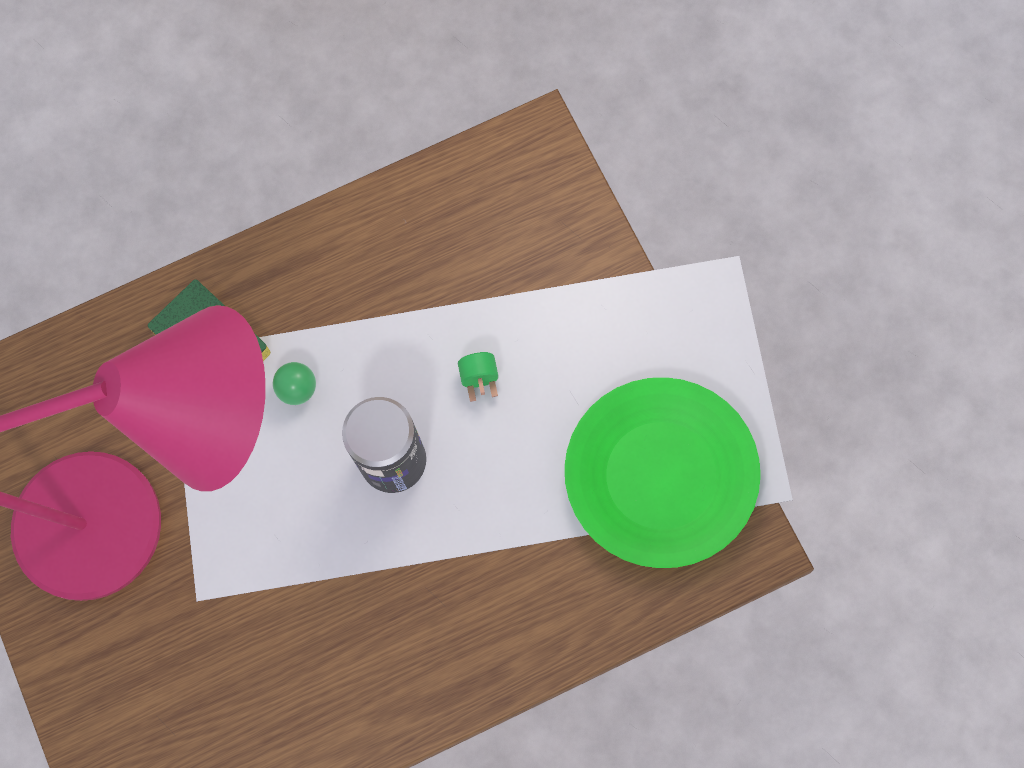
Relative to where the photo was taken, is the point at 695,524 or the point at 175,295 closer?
the point at 695,524

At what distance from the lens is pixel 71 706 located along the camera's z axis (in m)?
1.47

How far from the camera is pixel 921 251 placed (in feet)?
7.28

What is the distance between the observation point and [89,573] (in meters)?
1.49

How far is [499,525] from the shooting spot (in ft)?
4.93

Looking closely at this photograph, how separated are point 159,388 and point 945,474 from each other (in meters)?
1.32

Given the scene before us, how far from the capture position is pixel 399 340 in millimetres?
1559

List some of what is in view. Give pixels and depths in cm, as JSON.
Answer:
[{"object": "ball", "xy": [294, 383], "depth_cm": 150.8}, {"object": "plug", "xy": [478, 373], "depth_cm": 150.3}]

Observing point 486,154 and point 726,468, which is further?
point 486,154

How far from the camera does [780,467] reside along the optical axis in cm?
150.5

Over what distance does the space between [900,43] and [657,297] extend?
3.172 feet

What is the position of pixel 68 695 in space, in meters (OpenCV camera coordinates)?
(-0.424, 0.298, 1.477)

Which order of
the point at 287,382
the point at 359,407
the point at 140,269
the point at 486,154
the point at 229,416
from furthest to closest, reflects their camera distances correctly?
the point at 140,269
the point at 486,154
the point at 287,382
the point at 359,407
the point at 229,416

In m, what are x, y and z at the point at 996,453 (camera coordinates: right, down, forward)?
(0.669, 0.096, 2.133)

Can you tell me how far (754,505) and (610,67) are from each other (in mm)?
1040

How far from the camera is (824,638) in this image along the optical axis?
2.07m

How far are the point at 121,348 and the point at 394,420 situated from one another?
1.115ft

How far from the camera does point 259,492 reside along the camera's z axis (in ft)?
5.00
